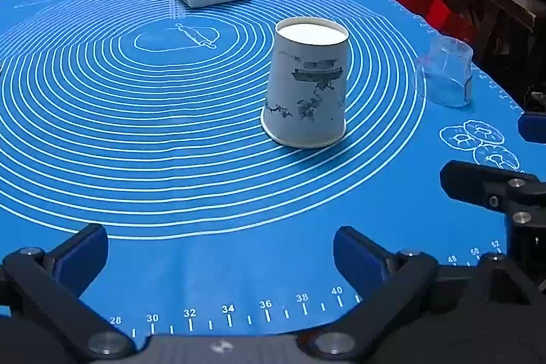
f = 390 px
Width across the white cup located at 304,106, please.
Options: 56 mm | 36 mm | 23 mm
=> 56 mm
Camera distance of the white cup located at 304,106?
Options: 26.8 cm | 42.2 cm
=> 26.8 cm
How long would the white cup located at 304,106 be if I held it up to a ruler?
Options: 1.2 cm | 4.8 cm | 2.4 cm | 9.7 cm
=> 9.7 cm
